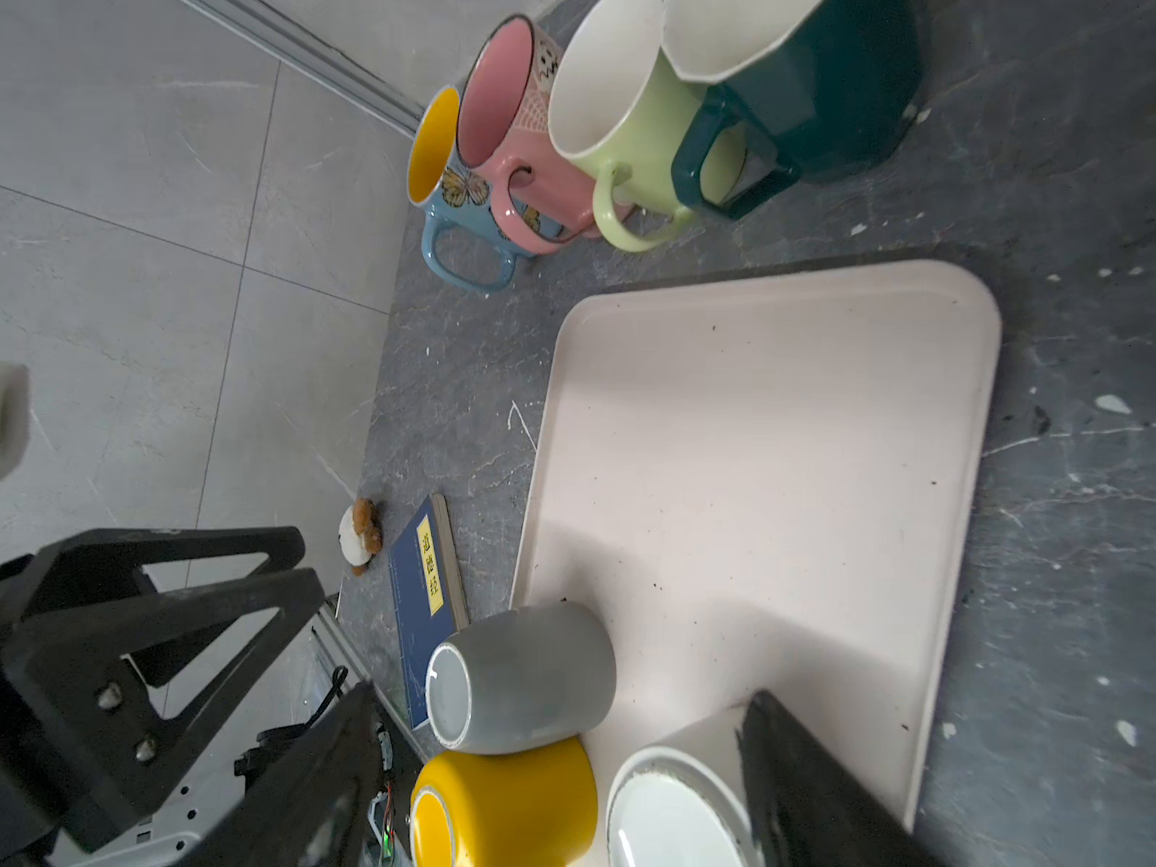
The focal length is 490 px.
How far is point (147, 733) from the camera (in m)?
0.156
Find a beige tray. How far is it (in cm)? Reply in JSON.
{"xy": [766, 417], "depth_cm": 26.7}
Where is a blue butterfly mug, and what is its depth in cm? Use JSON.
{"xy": [448, 191], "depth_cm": 36.4}
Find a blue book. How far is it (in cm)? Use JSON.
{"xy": [424, 570], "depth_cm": 50.2}
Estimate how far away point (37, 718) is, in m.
0.137
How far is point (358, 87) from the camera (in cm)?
69.9
